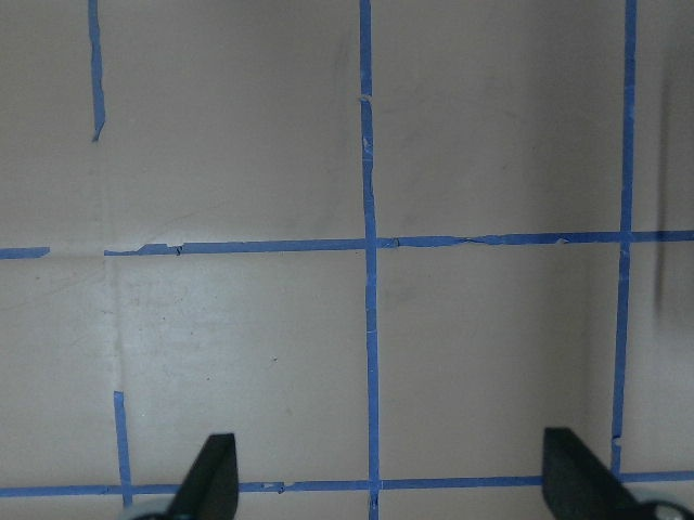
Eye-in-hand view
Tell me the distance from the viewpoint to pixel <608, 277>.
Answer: 47.1 centimeters
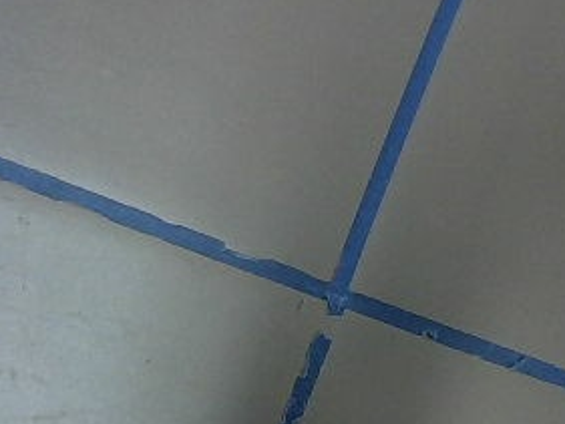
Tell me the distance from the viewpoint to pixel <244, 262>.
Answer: 47.3 centimeters
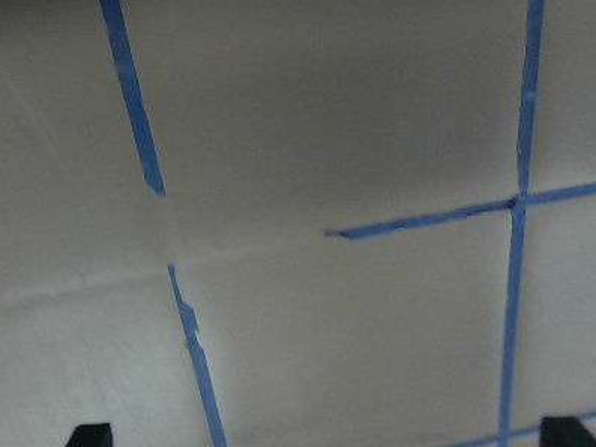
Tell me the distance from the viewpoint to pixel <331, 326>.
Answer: 46.7 centimeters
